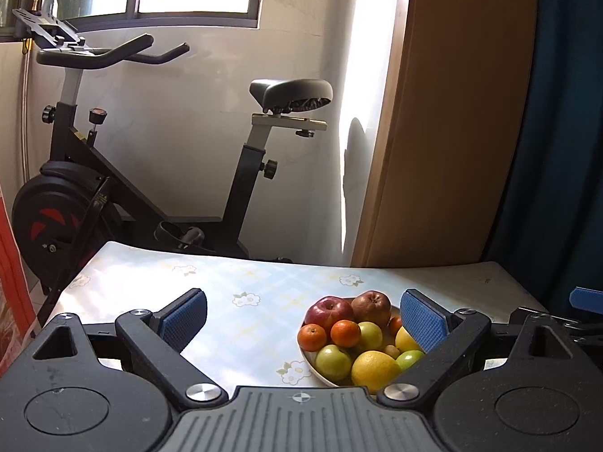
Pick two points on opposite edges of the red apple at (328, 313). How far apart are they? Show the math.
Real span ≈ 6.6 cm
Edges: (307, 325), (349, 302)
Span in pixels = √((349 − 307)² + (325 − 302)²) = 48 px
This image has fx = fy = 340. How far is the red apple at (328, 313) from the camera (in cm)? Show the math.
Distance from the camera = focal length × real span / span in pixels = 340 × 6.6 / 48 = 46.8 cm
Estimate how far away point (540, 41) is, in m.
0.532
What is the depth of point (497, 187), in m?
0.665
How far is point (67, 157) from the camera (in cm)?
81.5
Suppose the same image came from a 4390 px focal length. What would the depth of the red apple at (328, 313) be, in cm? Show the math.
Distance from the camera = focal length × real span / span in pixels = 4390 × 6.6 / 48 = 603.6 cm
